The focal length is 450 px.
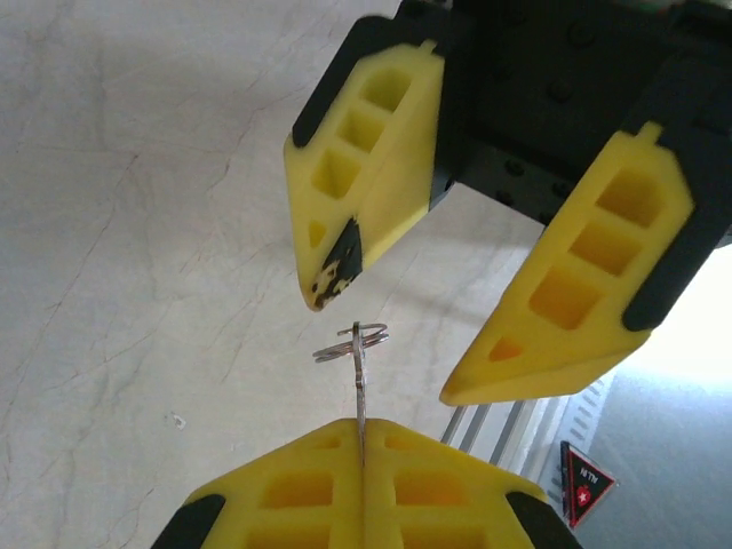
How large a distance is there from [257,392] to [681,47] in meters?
0.257

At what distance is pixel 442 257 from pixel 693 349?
1.048ft

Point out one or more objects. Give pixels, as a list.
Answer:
- little wire ring (349, 343)

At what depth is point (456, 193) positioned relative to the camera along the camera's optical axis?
0.367 m

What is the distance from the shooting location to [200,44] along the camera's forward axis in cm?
29.6

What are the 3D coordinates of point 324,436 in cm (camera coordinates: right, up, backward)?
(-0.6, -2.9, -8.1)

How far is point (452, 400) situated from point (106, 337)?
0.742 feet

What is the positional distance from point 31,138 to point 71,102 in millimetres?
31

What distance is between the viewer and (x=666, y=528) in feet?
1.309

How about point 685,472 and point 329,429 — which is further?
point 685,472

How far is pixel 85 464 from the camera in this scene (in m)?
0.236

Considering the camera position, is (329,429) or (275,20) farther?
(275,20)

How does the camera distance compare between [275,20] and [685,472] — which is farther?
[685,472]

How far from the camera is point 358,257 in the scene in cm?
11.5

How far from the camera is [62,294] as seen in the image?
24.3cm

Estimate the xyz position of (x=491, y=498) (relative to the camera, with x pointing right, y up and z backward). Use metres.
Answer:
(0.018, -0.031, -0.061)

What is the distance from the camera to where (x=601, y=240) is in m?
0.086

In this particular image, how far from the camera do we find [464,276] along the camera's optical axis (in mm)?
358
